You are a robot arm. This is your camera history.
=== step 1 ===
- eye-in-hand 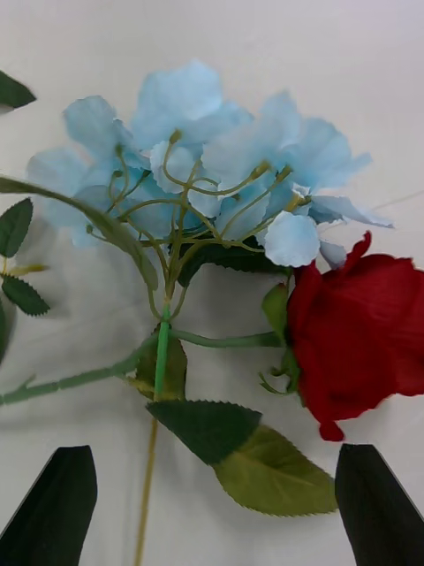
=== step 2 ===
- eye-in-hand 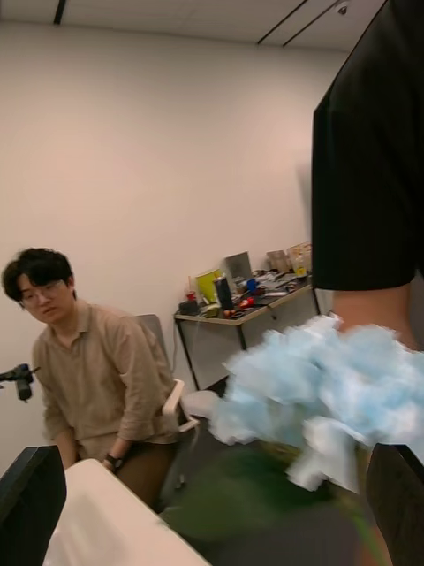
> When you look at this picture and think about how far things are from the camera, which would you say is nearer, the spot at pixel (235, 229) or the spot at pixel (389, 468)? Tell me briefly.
The spot at pixel (389, 468).
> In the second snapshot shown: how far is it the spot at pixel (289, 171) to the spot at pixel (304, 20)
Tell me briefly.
It comes to 1290 millimetres.
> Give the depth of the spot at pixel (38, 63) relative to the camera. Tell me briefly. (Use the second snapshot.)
I'd say 2165 millimetres.
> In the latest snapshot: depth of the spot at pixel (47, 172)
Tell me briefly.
Its depth is about 2151 millimetres.
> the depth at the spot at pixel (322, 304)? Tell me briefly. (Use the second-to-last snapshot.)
Its depth is about 139 millimetres.
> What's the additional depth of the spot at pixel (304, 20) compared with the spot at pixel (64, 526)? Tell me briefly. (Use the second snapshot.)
2223 millimetres farther.
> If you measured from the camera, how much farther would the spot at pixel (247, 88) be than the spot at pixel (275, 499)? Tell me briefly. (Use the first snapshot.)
The spot at pixel (247, 88) sits 119 millimetres further back.
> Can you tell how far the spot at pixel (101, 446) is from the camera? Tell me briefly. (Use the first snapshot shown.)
About 195 millimetres from the camera.
